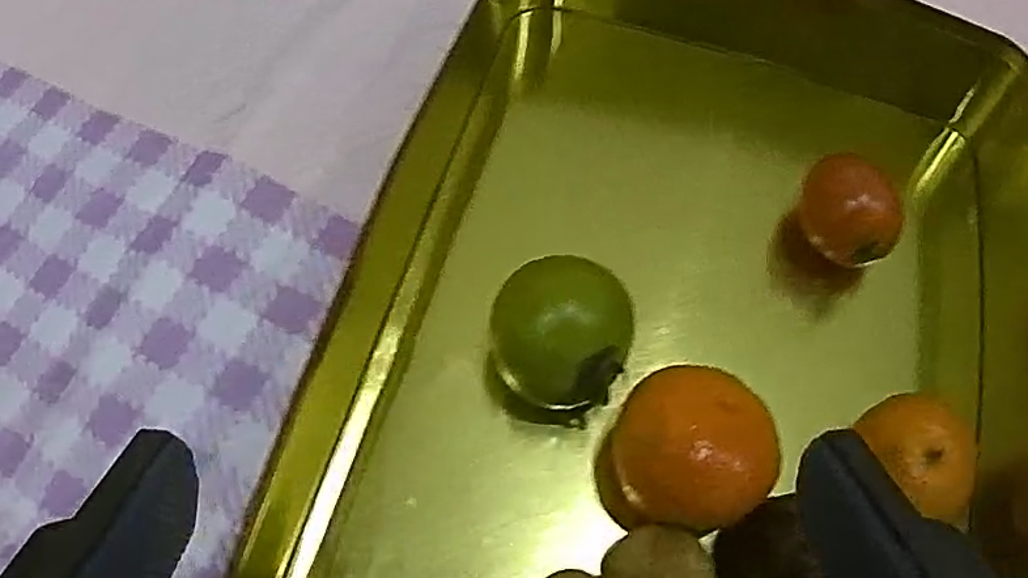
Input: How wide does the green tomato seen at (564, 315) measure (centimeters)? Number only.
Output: 3.3
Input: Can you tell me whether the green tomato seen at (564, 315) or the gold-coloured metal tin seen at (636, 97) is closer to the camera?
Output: green tomato
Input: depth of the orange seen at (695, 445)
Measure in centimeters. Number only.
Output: 16.8
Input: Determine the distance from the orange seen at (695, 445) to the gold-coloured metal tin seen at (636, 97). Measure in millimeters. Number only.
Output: 128
